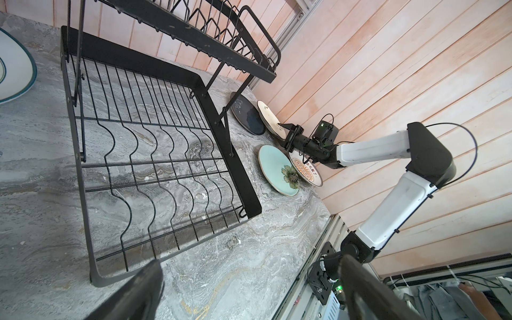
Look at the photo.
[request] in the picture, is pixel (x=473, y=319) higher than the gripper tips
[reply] no
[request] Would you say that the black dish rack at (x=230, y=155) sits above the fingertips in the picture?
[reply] yes
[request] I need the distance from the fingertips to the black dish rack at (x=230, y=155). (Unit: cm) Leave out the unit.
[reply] 37.1
